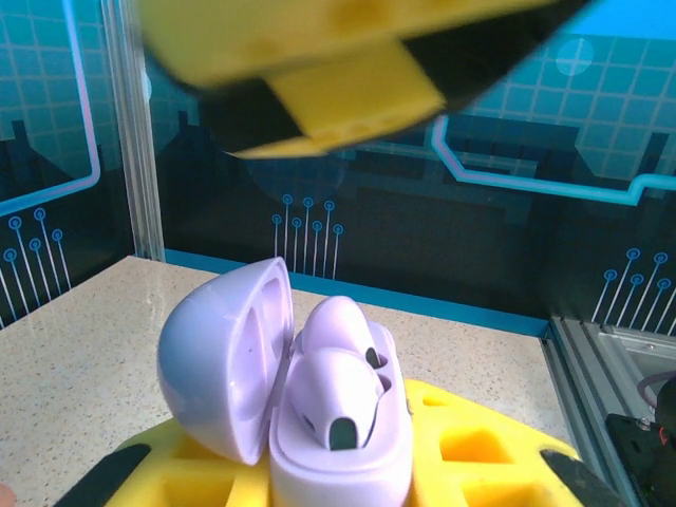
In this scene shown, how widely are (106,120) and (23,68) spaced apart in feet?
0.470

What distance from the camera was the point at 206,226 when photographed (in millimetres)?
758

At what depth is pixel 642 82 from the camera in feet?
1.700

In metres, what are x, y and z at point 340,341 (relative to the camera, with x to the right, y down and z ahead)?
(0.000, 0.014, 0.065)

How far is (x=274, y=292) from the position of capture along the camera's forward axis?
0.082 m

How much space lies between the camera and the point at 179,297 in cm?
63.3

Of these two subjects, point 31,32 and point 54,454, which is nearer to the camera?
point 54,454

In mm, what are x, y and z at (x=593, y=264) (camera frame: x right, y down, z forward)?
(385, 18, 615)

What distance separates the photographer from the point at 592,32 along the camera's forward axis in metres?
0.509

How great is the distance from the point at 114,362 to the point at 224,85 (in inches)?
20.55

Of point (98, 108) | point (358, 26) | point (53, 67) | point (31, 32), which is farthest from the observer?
point (98, 108)

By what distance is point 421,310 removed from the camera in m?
0.681

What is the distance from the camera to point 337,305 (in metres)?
0.068

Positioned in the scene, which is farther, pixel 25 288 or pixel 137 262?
pixel 137 262

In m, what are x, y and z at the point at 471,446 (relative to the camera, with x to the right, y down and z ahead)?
(0.022, 0.032, 0.069)

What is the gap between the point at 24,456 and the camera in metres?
0.374

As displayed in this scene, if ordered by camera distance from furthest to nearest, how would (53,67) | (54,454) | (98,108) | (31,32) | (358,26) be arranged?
1. (98,108)
2. (53,67)
3. (31,32)
4. (54,454)
5. (358,26)

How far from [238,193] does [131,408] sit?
39.2cm

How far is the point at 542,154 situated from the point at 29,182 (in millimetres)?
705

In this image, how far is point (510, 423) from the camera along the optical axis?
0.227ft

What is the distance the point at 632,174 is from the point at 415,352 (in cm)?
38.5

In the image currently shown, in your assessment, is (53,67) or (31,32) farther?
(53,67)

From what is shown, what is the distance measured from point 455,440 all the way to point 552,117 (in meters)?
0.599
